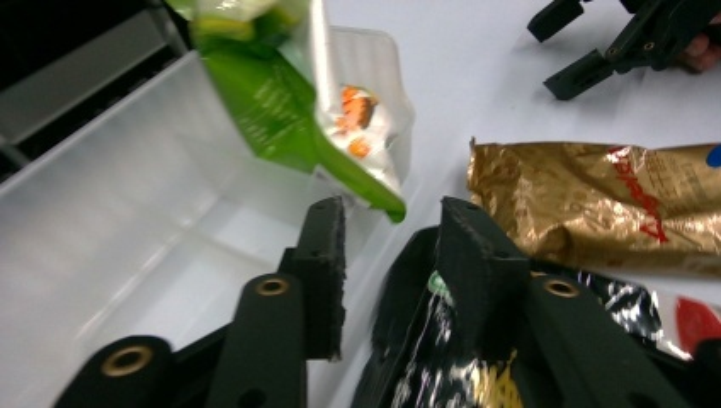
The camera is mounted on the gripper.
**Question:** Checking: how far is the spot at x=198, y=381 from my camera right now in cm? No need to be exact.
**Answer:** The depth is 6 centimetres.

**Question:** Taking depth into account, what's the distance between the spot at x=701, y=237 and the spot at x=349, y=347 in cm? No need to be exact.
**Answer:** Close to 18 centimetres.

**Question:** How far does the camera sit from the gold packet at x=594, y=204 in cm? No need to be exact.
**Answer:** Maybe 19 centimetres.

